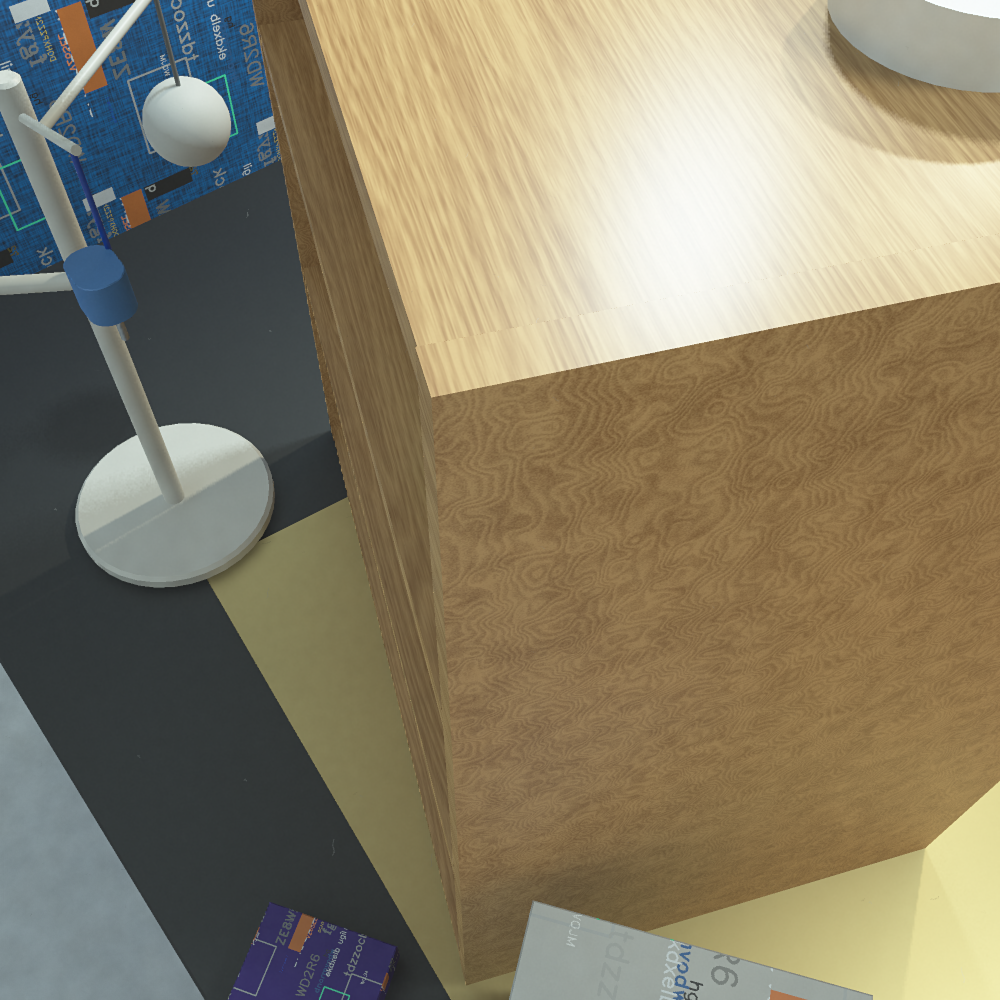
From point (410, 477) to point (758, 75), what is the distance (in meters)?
0.205

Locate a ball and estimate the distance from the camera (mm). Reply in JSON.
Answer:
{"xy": [186, 121], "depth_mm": 680}

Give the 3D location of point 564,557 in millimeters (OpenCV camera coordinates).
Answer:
(16, 14, 266)

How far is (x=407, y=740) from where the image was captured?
74.1 centimetres

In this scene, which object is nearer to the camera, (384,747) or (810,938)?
(810,938)

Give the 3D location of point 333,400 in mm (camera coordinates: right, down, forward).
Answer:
(-135, -80, 860)

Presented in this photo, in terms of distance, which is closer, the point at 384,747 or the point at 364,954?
the point at 364,954

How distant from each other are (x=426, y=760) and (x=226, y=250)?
0.664 meters

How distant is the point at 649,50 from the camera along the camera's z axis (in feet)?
0.891

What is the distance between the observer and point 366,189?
0.785 feet

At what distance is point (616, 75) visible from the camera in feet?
0.869

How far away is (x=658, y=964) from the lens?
1.527ft

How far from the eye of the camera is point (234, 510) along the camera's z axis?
84.1cm

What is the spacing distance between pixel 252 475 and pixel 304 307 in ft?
0.683

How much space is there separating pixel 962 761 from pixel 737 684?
24.5 centimetres

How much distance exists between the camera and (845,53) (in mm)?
272

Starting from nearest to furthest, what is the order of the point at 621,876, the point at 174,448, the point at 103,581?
the point at 621,876 → the point at 103,581 → the point at 174,448

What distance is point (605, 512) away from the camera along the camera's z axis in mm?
254
